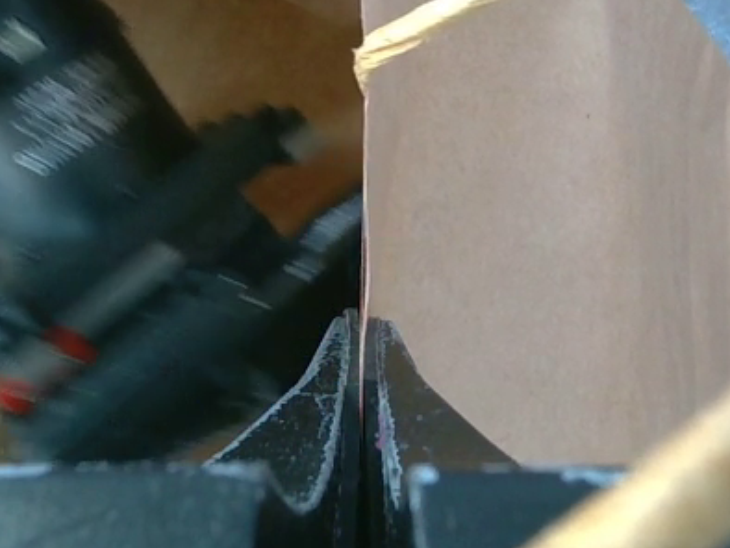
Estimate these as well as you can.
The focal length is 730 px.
**Question:** Work out how far the bag at 543,254 is from the camera's viewpoint.
[A] 176 mm [B] 258 mm [C] 377 mm [D] 552 mm
**Answer:** A

**Question:** Estimate the camera's range to the spot at 530,328.
[A] 341 mm [B] 172 mm [C] 678 mm [D] 87 mm
**Answer:** B

**Question:** Compare the depth of the spot at 291,10 and the spot at 141,211; which is closer to the camera?
[A] the spot at 291,10 [B] the spot at 141,211
**Answer:** B

**Question:** whats closer to the camera the spot at 252,19 or the spot at 449,247
[A] the spot at 449,247 [B] the spot at 252,19
**Answer:** A

**Question:** For this image, is the camera closer to the spot at 434,113 or not, when compared with the spot at 703,6?
[A] No [B] Yes
**Answer:** B

**Question:** Not the pixel distance, the real one: how far is the spot at 434,113 from the bag at 543,254?
[A] 94 mm [B] 47 mm [C] 185 mm [D] 24 mm
**Answer:** B

